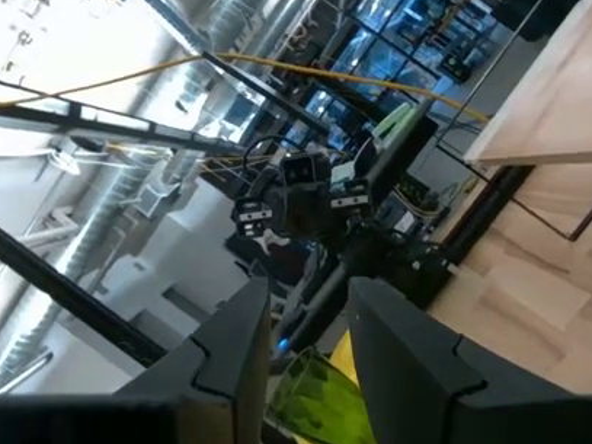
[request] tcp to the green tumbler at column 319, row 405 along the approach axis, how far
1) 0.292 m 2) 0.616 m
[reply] 1)
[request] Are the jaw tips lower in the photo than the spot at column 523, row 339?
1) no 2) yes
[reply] 1)
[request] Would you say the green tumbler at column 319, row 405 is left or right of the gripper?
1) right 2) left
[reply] 1)
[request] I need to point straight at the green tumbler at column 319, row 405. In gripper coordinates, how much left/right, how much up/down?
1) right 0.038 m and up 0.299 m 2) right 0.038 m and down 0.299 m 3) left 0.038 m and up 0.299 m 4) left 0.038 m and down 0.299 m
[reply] 2)
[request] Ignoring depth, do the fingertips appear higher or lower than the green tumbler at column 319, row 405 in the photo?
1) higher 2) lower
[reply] 1)
